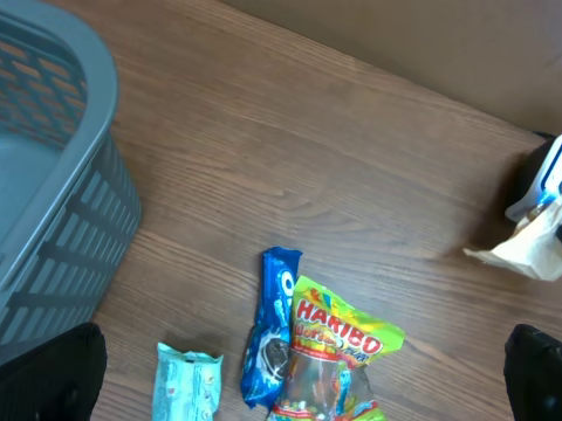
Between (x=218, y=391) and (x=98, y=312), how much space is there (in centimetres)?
17.5

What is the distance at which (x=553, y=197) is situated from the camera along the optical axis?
452mm

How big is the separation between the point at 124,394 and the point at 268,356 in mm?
175

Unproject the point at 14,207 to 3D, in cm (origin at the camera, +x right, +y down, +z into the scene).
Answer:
(-33.4, -0.4, 49.1)

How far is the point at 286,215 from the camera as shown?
522mm

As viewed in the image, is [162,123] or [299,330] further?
[162,123]

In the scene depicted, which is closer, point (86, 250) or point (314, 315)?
point (86, 250)

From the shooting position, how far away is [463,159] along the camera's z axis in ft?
1.860

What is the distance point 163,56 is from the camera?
1.892 ft

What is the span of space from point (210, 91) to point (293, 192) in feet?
0.643

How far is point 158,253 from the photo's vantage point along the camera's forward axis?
496mm

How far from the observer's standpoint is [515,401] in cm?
8.1

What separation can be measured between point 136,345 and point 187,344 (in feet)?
0.199

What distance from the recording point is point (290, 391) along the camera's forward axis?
0.423m

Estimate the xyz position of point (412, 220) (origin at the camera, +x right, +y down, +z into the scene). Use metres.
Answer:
(0.188, 0.014, 0.534)

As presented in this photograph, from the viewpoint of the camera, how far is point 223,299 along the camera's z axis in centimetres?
48.6

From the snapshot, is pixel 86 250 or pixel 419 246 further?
pixel 419 246
